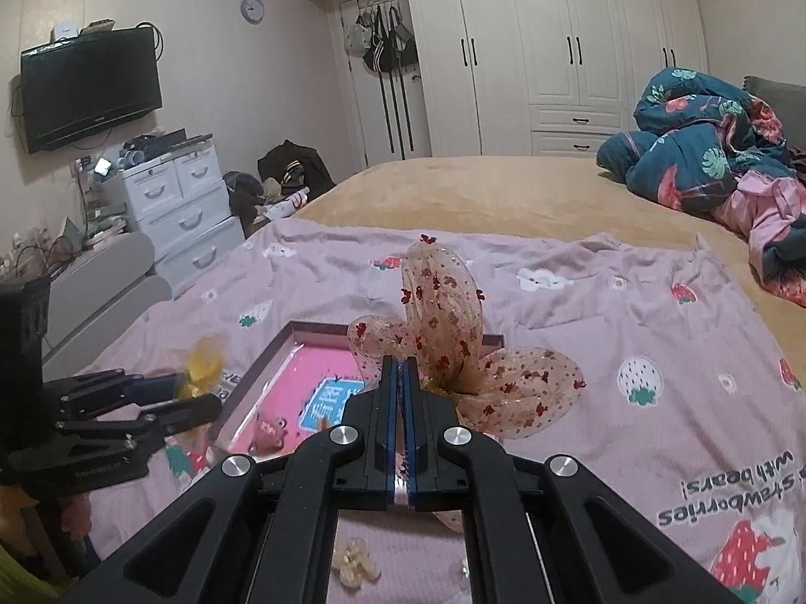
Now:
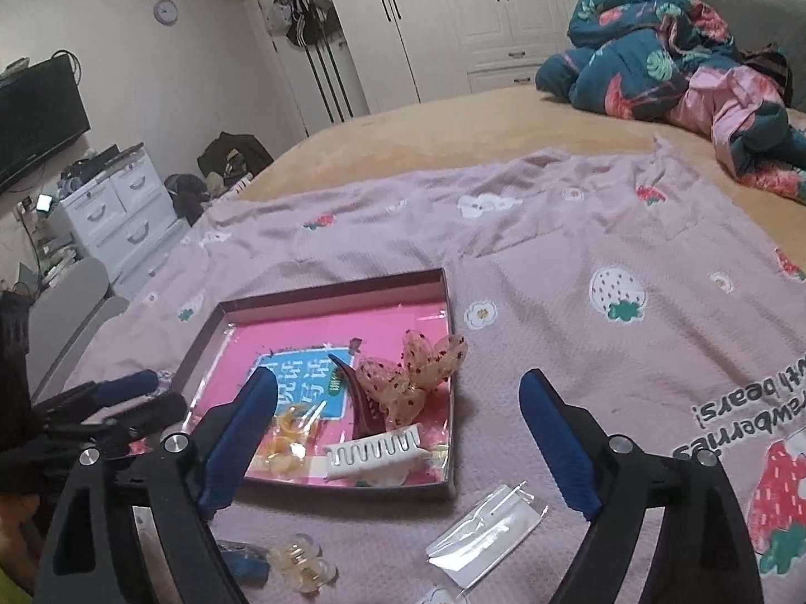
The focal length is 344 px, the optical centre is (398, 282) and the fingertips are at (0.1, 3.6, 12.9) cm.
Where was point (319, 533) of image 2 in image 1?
[371, 539]
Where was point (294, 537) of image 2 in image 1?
[350, 540]
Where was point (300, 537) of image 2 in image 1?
[356, 540]
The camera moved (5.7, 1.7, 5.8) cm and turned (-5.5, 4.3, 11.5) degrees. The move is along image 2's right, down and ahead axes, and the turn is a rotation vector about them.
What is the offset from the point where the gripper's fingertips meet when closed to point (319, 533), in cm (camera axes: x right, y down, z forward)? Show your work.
In image 1: (371, 539)
Lens distortion: too large to triangulate
Estimated depth ≈ 19.9 cm
Right of the camera ≈ -5.8 cm
Down from the camera ≈ 18.6 cm
From the fingertips = (right, down, depth) - fingertips = (-5.8, 18.6, 19.9) - (0.1, 3.6, 12.9) = (-5.9, 15.0, 7.0) cm
Would closing now pinch that exact spot? no
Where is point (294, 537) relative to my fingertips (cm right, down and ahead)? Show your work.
In image 1: (350, 540)
Lens distortion: too large to triangulate
Estimated depth ≈ 18.5 cm
Right of the camera ≈ -7.3 cm
Down from the camera ≈ 18.0 cm
From the fingertips = (right, down, depth) - fingertips = (-7.3, 18.0, 18.5) - (0.1, 3.6, 12.9) = (-7.4, 14.4, 5.6) cm
Would closing now pinch that exact spot? no
